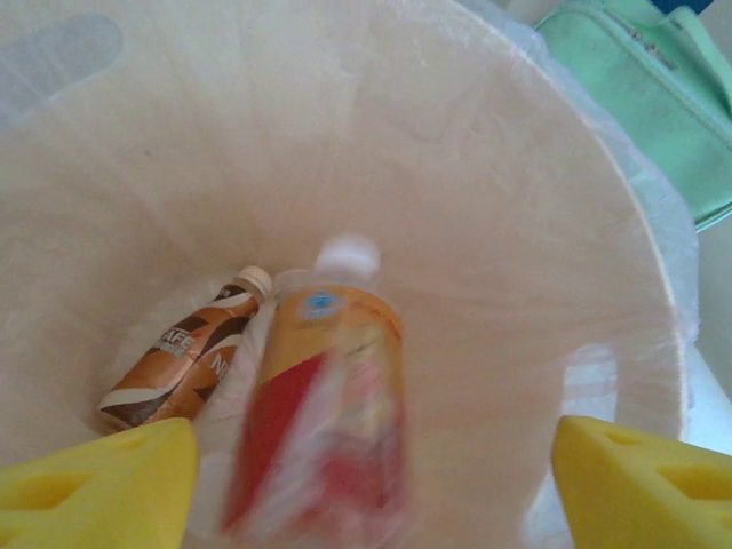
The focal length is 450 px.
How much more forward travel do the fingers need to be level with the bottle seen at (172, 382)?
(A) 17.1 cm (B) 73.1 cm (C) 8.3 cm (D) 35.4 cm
(A)
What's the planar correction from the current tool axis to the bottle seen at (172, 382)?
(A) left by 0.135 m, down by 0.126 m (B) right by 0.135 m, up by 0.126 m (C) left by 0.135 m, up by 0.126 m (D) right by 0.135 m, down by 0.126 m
(A)
